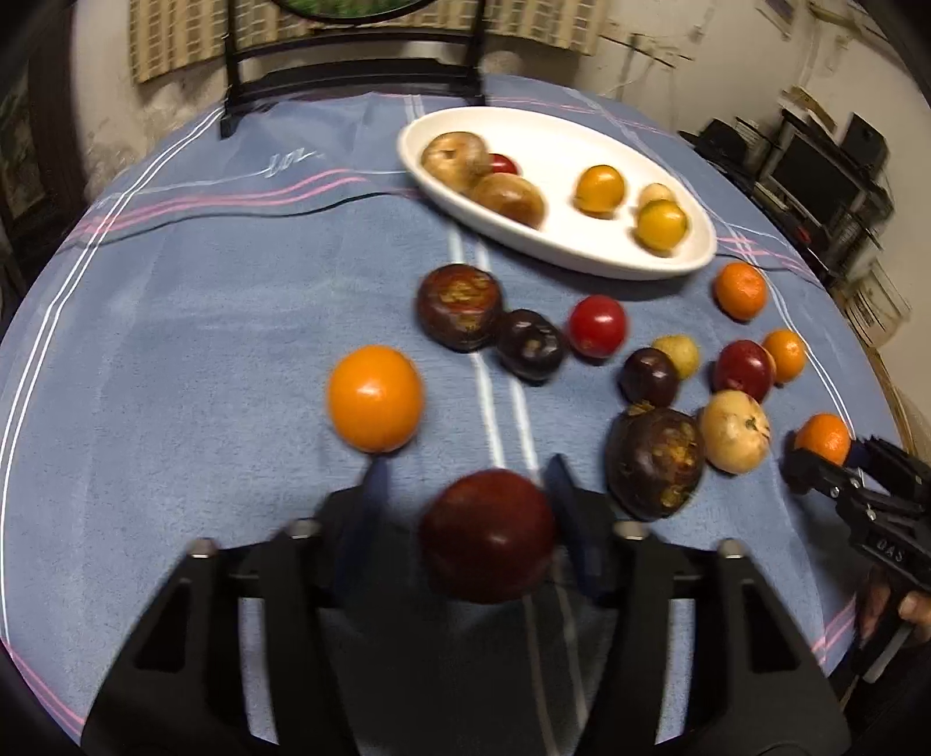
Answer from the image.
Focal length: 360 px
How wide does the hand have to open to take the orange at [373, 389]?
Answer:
0.032 meters
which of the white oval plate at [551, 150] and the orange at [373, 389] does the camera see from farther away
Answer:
the white oval plate
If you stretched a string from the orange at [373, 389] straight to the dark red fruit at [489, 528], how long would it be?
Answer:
0.055 meters
